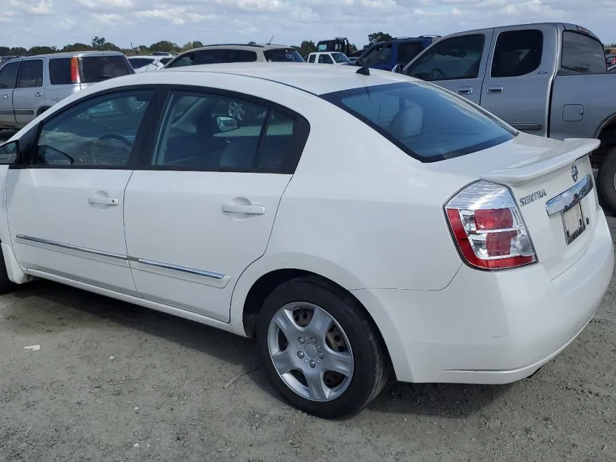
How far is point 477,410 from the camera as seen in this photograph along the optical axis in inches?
135

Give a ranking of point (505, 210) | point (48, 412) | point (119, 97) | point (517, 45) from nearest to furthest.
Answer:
point (505, 210)
point (48, 412)
point (119, 97)
point (517, 45)

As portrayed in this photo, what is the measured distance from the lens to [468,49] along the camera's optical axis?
811 cm

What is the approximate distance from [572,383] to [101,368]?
8.50 feet

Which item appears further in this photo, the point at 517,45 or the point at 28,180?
the point at 517,45

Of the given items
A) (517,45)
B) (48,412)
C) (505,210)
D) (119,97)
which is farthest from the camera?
(517,45)

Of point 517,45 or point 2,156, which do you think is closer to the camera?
point 2,156

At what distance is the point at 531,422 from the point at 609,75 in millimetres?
4681

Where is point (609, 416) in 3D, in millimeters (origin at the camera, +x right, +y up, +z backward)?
(1440, -889, -3351)

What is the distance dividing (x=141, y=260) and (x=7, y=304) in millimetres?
1668

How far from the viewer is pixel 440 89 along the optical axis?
4193 millimetres

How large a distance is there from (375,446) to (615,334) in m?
1.93

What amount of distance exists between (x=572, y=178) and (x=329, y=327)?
55.0 inches

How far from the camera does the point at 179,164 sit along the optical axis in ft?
12.2

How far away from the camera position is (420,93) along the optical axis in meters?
3.93

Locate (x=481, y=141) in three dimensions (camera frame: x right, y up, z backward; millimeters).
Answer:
(887, 460, -3580)

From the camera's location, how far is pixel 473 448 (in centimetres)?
313

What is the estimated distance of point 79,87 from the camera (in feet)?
41.0

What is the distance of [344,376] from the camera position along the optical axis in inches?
128

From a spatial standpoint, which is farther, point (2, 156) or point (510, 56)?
point (510, 56)

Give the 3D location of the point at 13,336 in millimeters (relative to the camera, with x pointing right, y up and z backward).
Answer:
(-1899, -680, -4343)

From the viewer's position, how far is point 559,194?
321 centimetres

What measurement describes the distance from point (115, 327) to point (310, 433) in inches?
70.8
